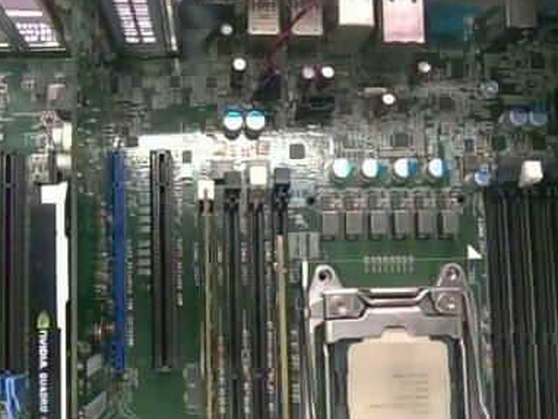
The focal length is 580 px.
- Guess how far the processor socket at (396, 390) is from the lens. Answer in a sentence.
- Along the camera's viewing axis, the processor socket at (396, 390) is 234 mm out.
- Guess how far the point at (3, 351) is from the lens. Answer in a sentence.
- Along the camera's viewing axis, the point at (3, 351) is 221 mm out.
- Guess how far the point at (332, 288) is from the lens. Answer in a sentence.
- Along the camera's viewing axis, the point at (332, 288) is 242 mm out.
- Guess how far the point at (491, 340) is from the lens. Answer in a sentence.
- Along the camera's viewing axis, the point at (491, 340) is 249 mm out.
